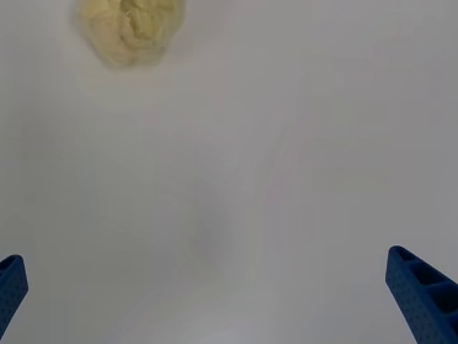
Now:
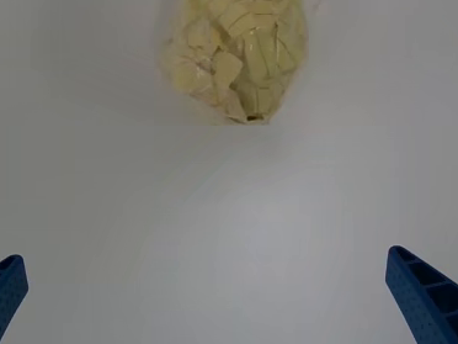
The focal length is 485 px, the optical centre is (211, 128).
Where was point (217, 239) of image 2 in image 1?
[115, 169]
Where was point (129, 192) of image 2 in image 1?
[42, 128]
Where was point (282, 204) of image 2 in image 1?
[171, 141]
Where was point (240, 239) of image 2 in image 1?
[135, 170]
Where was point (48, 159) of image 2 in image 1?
out of view
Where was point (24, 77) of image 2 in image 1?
out of view
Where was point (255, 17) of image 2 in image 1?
out of view
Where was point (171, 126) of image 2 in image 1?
[81, 77]
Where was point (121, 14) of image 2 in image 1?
out of view
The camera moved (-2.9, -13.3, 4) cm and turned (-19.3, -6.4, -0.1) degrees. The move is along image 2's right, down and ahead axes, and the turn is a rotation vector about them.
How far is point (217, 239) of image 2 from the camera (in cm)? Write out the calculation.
In image 1: (115, 169)
Lens distortion: small
With the camera's turn undone = (115, 169) rotated by (19.3, 6.4, 0.1) degrees = (169, 3)
Parallax in y = 3 - 239 = -236 px
Pixels from centre = 3 - 128 = -125 px
Depth = (focal length * move down - pixels from centre * move ahead) / parallax = (485 * (-13.3) - (-125) * 4) / (-236) = (-6450.5 - (-500)) / (-236) = -5950.5 / (-236) = 25.2 cm
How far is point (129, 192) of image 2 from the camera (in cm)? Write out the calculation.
In image 1: (42, 128)
Lens distortion: small
With the camera's turn undone = (42, 128) rotated by (19.3, 6.4, 0.1) degrees = (93, -39)
Parallax in y = -39 - 192 = -231 px
Pixels from centre = -39 - 128 = -167 px
Depth = (focal length * move down - pixels from centre * move ahead) / parallax = (485 * (-13.3) - (-167) * 4) / (-231) = (-6450.5 - (-668)) / (-231) = -5782.5 / (-231) = 25.0 cm
